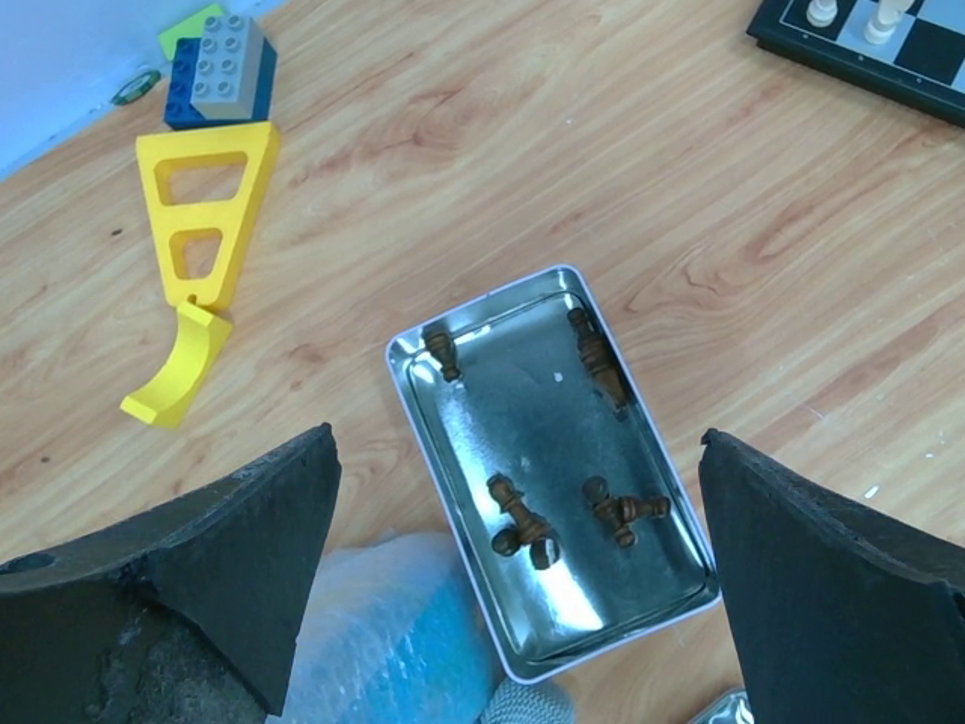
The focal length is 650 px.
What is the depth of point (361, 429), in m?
0.40
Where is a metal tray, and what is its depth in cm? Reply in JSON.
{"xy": [523, 421], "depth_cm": 38.5}
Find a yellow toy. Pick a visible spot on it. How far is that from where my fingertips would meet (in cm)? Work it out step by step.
Where the fingertips would meet: at (518, 444), depth ≈ 14.9 cm
Yellow toy: at (159, 403), depth ≈ 39.2 cm
Ahead = object depth − fingertip depth = 39.2 − 14.9 = 24.3 cm
Right of the fingertips ≈ -22.0 cm
Down from the fingertips ≈ 0.4 cm
Straight-line distance = √(ahead² + right² + down²) = √(24.3² + (-22.0)² + 0.4²) = 32.8 cm
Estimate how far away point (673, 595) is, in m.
0.36
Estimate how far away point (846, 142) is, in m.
0.40
